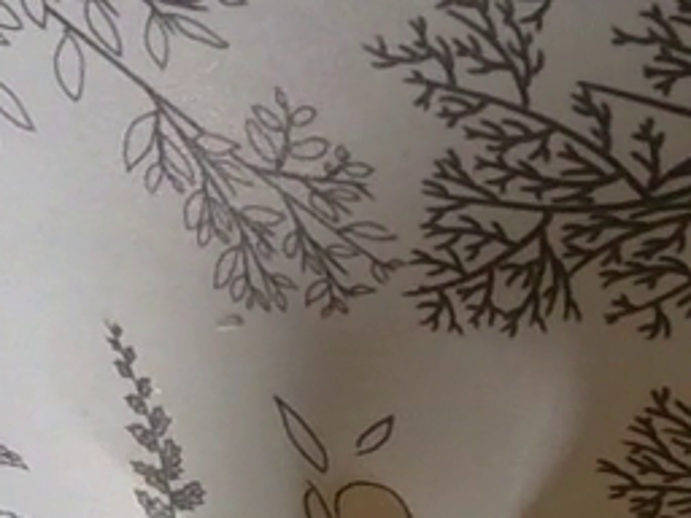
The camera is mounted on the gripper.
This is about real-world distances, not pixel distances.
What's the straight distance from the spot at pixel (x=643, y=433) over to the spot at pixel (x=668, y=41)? 1.2 inches
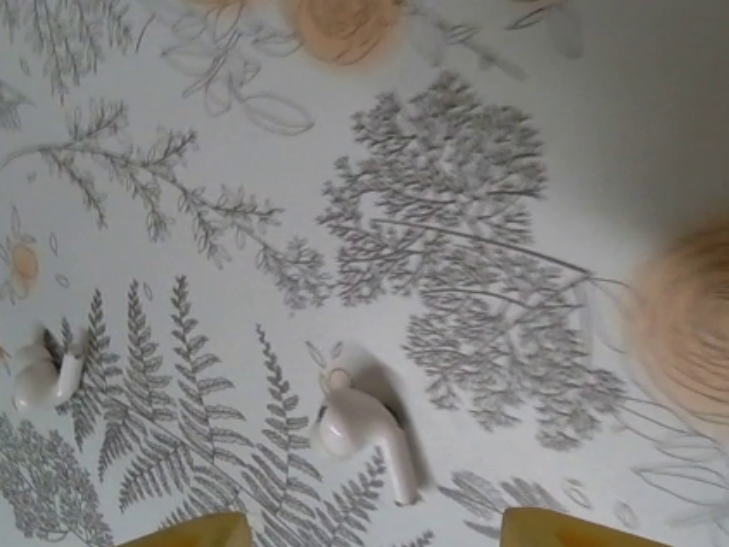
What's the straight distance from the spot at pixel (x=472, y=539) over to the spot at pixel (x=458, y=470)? 0.7 inches
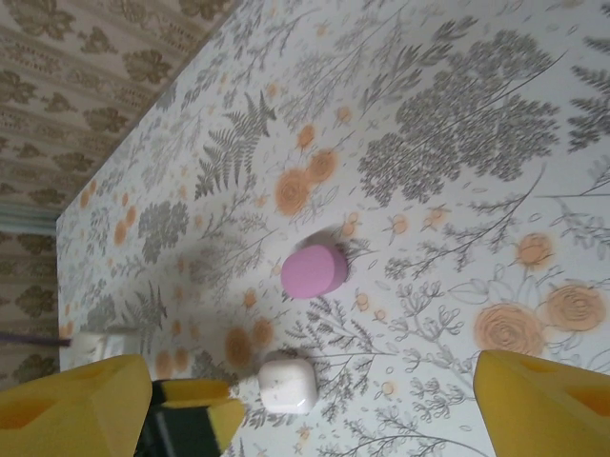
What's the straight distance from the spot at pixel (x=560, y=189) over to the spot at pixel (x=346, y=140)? 6.7 inches
